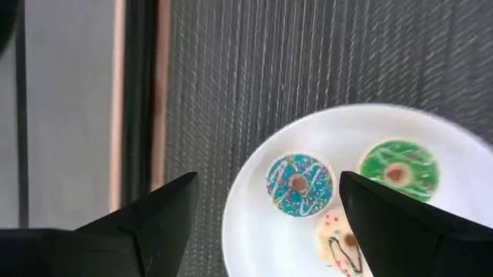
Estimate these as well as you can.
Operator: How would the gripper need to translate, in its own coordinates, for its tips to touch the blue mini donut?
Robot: right: 0.03 m, down: 0.04 m and forward: 0.05 m
